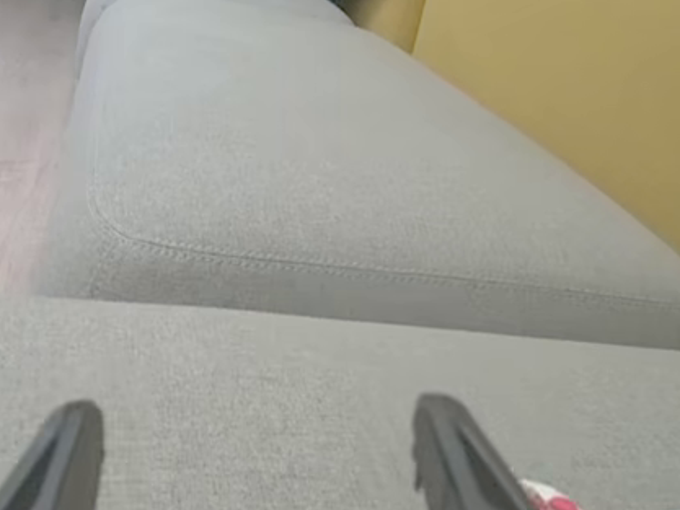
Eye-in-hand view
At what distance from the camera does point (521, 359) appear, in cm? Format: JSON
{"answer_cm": 41.6}
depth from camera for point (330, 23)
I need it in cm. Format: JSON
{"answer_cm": 150.6}
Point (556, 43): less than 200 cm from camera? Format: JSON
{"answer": true}
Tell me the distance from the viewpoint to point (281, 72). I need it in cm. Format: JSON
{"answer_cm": 97.7}
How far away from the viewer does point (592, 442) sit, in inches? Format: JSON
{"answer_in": 13.7}
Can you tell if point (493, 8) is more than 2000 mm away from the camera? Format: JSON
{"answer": false}
